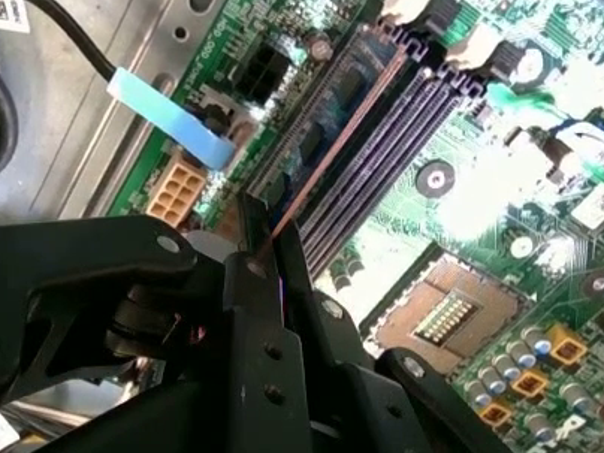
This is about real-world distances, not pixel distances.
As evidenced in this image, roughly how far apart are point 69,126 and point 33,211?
33 mm

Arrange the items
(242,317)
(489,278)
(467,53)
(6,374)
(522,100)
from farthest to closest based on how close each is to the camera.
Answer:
(489,278) > (522,100) > (467,53) > (242,317) > (6,374)

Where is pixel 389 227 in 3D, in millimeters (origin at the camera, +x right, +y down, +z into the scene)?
(27, 1, 192)

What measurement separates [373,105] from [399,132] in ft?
0.037

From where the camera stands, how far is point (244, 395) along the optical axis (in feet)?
0.254

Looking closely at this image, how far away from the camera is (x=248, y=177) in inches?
6.90

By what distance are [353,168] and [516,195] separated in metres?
0.055

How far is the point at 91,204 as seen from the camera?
18.6 centimetres

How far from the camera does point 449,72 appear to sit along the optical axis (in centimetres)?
15.8

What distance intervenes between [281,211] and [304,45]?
0.045 m

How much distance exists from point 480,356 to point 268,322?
0.147 meters

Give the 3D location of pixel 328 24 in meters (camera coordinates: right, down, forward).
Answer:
(0.006, -0.053, 0.159)

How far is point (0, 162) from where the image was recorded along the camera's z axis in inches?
6.79

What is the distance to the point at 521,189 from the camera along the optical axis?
0.192m

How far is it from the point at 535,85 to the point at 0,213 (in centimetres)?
16.9

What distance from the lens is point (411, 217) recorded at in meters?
0.192

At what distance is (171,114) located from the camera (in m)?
0.149

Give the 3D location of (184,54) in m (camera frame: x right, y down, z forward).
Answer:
(-0.033, -0.049, 0.167)

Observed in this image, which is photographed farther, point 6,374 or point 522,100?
point 522,100

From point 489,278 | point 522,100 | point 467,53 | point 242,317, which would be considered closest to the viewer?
point 242,317

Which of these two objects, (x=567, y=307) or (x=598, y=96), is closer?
(x=598, y=96)

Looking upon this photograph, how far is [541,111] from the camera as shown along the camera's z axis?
0.590ft

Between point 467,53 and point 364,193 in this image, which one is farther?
point 364,193
